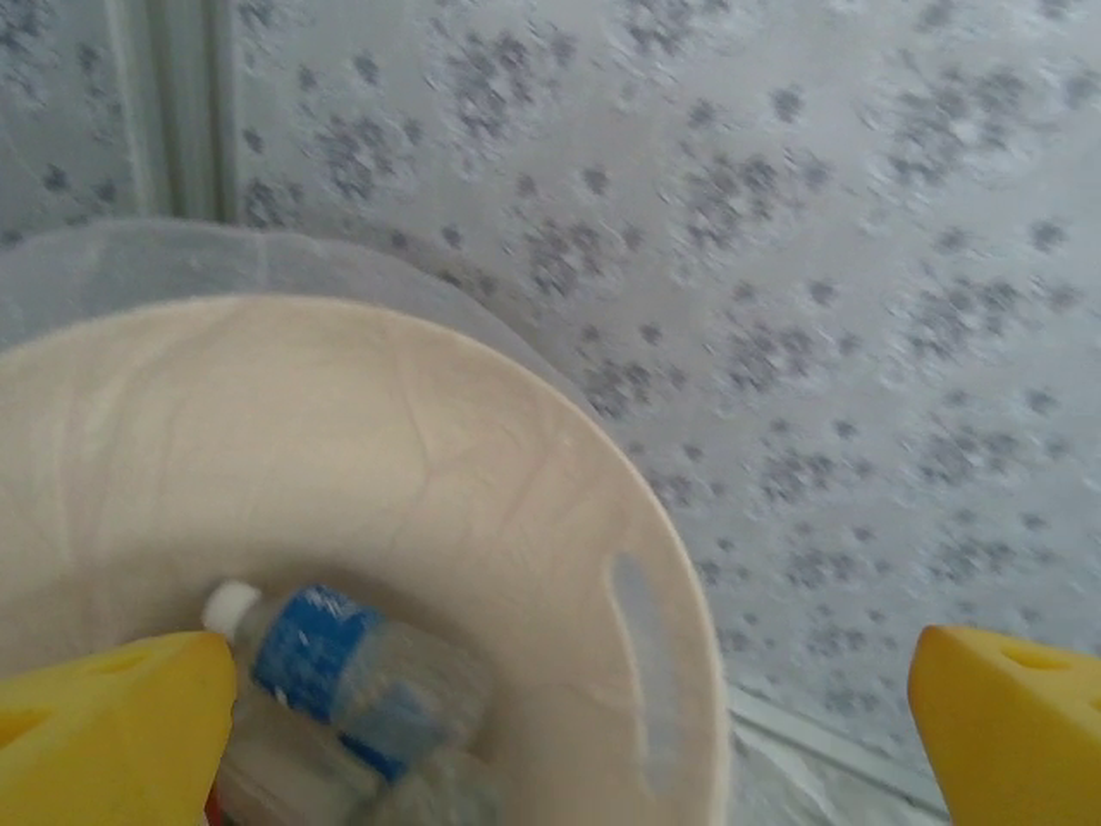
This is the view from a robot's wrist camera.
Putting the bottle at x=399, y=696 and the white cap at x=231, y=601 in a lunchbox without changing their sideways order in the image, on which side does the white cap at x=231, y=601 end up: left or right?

Left.

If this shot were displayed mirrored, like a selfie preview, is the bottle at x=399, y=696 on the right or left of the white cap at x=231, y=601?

Left.

